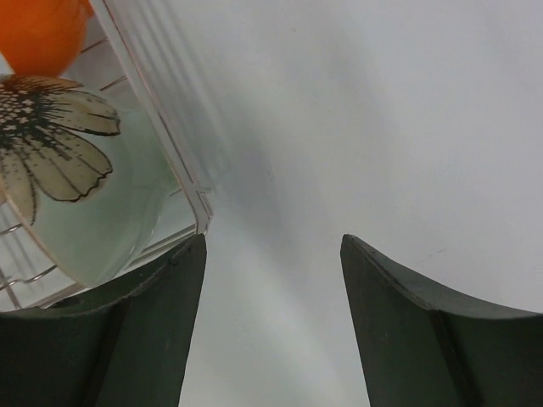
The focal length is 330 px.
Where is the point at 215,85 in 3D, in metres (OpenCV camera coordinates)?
(-0.047, -0.094, 0.259)

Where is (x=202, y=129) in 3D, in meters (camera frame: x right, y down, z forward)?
(-0.058, -0.060, 0.262)

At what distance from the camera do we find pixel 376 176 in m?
0.255

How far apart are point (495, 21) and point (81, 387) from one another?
0.316 meters

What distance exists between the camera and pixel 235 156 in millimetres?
262

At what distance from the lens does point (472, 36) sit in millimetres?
243

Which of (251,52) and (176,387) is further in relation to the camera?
(251,52)

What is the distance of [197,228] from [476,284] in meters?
0.221

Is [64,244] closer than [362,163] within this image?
Yes

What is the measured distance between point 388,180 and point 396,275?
0.562 ft

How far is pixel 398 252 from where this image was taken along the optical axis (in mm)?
259

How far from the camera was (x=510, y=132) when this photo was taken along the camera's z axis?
0.805ft

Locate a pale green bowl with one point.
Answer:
[85,203]

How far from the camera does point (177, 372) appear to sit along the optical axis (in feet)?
0.361

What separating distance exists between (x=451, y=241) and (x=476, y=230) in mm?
20

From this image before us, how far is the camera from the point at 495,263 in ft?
0.830

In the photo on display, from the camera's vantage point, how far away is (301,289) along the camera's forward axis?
0.875 feet
